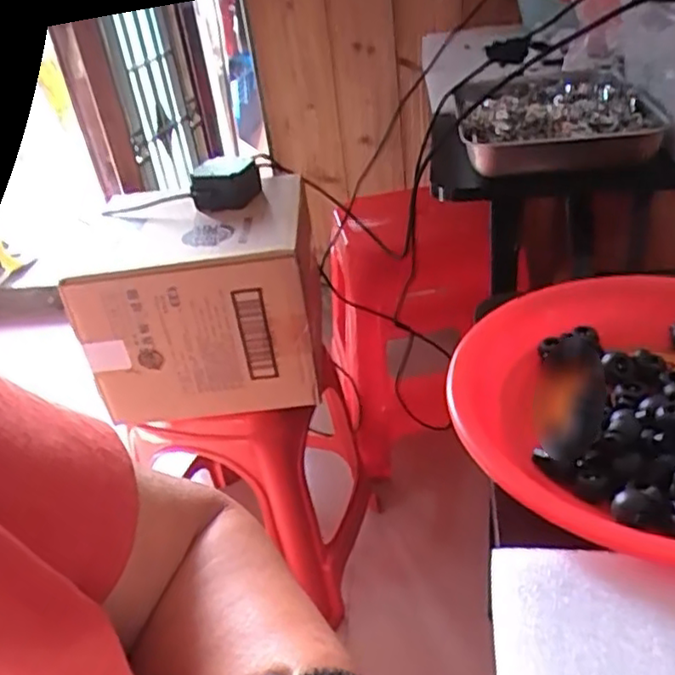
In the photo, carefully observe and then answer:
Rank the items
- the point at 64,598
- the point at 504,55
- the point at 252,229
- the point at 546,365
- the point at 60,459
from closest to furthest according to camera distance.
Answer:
the point at 64,598 → the point at 60,459 → the point at 546,365 → the point at 252,229 → the point at 504,55

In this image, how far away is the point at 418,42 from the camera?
120.2 centimetres

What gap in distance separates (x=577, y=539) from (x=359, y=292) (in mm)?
1012

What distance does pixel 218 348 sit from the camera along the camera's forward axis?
82.8 centimetres

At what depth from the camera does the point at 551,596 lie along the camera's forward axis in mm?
281

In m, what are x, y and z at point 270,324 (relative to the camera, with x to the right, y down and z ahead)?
(-0.080, -0.016, 0.808)

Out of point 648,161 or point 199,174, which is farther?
point 199,174

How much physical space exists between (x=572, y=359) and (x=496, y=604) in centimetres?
17.0

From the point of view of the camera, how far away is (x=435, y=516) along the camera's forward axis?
4.098ft

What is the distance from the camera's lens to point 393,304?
1.210 metres

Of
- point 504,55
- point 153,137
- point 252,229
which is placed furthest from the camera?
point 153,137

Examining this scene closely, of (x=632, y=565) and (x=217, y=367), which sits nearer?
(x=632, y=565)

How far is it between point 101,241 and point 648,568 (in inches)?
79.49

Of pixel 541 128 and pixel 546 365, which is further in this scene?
pixel 541 128

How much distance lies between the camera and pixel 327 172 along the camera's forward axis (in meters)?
1.592

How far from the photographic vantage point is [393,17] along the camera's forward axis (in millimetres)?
1274

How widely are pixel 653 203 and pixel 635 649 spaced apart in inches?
20.46

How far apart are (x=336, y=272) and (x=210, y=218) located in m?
0.458

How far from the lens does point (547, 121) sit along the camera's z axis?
0.646 m

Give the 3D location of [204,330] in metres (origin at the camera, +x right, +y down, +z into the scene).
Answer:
(-0.160, -0.009, 0.817)

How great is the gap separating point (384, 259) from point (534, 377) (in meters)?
0.772

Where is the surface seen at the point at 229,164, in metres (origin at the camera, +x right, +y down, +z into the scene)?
(-0.143, -0.230, 0.901)

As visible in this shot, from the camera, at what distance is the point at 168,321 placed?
0.816m
